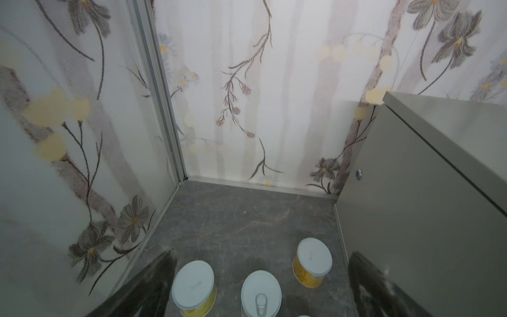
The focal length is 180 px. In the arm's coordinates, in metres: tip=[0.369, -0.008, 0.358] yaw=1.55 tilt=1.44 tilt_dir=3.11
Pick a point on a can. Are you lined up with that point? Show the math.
Can: pixel (312, 262)
Spot straight below the gripper: below the image
Error right in the image ~ 0.144 m
Error up in the image ~ 0.143 m
Image right, in the arm's axes = (cos(yaw), sin(yaw)) = (cos(1.55), sin(1.55)) = (0.021, 1.000)
Image up, in the arm's axes = (-sin(yaw), cos(yaw)) = (-1.000, 0.021)
Move = error right * image right + error up * image up = 0.144 * (0.021, 1.000) + 0.143 * (-1.000, 0.021) = (-0.140, 0.147) m
Target = tip + move = (0.369, -0.008) + (-0.140, 0.147) = (0.229, 0.139) m
Distance to move = sqrt((-0.140)**2 + 0.147**2) = 0.203 m
Lined up (within 0.02 m)? 0.203 >= 0.02, so no
